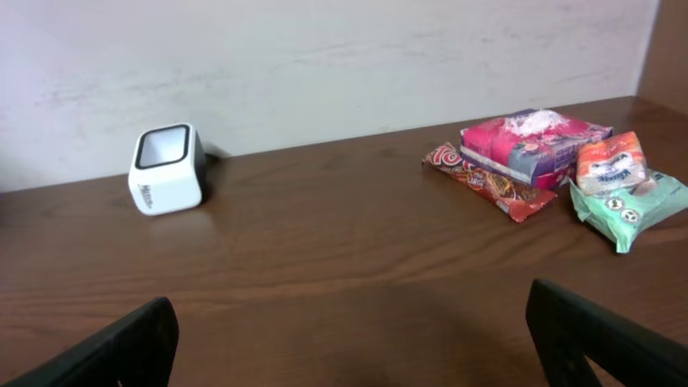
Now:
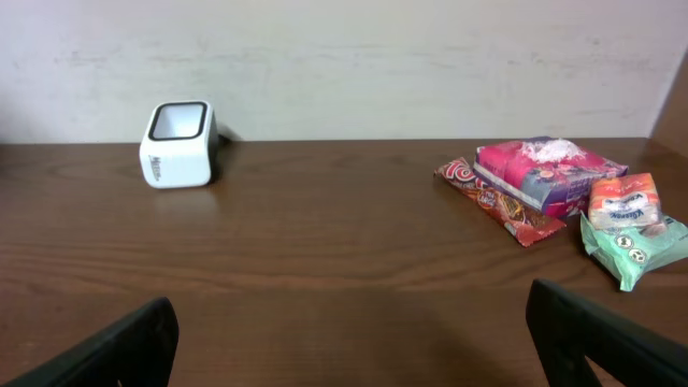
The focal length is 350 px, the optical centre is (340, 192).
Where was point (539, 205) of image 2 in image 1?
[528, 179]
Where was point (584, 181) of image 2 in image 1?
[569, 148]
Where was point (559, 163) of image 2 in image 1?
[543, 134]
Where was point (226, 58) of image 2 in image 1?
[202, 78]
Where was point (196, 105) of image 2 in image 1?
[178, 129]
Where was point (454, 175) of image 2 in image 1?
[441, 161]
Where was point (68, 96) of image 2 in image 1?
[54, 137]
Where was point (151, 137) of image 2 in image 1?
[137, 166]
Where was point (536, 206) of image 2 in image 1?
[526, 181]
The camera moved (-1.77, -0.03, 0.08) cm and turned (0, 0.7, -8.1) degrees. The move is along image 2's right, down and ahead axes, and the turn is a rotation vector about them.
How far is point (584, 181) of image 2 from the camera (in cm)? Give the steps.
Match in image 1: (569, 148)
Lens distortion: small
Corrected for the turn = (569, 148) rotated by (0, -0.7, 8.1) degrees = (567, 180)
Parallax in x = 567 - 584 = -17 px
Pixels from centre = 567 - 340 = 227 px
Depth = (focal length * move right - pixels from centre * move ahead) / parallax = (350 * (-1.77) - 227 * 0.08) / (-17) = (-619.5 - 18.16) / (-17) = -637.66 / (-17) = 37.5 cm
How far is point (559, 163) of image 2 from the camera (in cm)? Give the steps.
Match in image 1: (543, 134)
Lens distortion: small
Corrected for the turn = (543, 134) rotated by (0, -0.7, 8.1) degrees = (543, 163)
Parallax in x = 543 - 559 = -16 px
Pixels from centre = 543 - 340 = 203 px
Depth = (focal length * move right - pixels from centre * move ahead) / parallax = (350 * (-1.77) - 203 * 0.08) / (-16) = (-619.5 - 16.24) / (-16) = -635.74 / (-16) = 39.7 cm
